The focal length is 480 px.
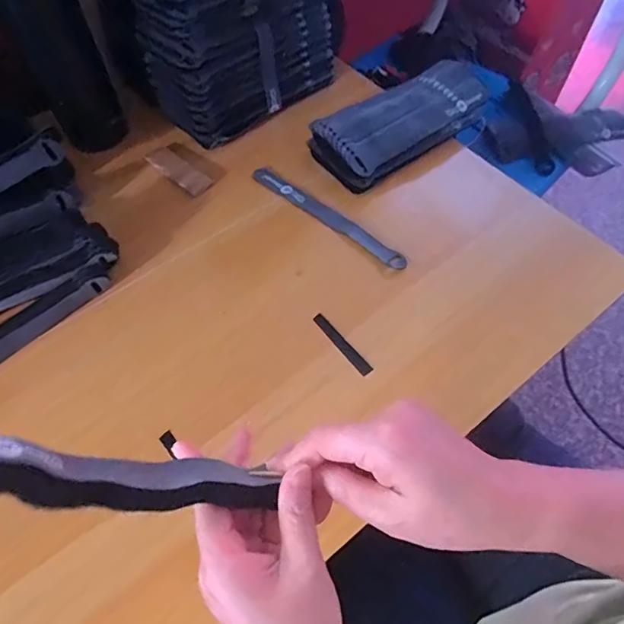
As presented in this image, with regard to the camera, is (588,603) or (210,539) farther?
(588,603)

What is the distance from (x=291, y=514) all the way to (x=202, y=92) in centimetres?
45.8

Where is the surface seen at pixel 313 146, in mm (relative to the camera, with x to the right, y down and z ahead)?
(2, -188, 552)

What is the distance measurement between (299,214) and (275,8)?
24.6 centimetres

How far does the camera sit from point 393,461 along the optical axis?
241 mm

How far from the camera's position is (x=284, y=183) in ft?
1.770

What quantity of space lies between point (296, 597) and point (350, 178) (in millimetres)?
409

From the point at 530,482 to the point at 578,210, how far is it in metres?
1.240

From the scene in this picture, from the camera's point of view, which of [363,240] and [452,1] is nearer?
[363,240]

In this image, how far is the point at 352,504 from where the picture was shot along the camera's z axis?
10.11 inches

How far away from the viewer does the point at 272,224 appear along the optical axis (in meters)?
0.514

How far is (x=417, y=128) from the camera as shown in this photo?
0.553 metres

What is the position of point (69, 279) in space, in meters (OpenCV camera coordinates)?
(-0.224, -0.030, 0.449)

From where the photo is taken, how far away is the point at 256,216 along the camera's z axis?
1.716ft

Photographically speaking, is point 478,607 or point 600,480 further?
point 478,607

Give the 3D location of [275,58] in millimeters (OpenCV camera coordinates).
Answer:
(-43, -304, 582)

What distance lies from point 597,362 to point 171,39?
999 millimetres

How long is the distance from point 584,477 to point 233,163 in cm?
45.7

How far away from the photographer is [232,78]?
0.541m

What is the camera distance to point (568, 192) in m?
1.281

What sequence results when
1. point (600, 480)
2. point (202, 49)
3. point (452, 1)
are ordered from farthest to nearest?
point (452, 1) > point (202, 49) > point (600, 480)

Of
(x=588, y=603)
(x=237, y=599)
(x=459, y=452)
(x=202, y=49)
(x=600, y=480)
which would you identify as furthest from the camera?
(x=202, y=49)

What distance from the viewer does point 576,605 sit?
344mm
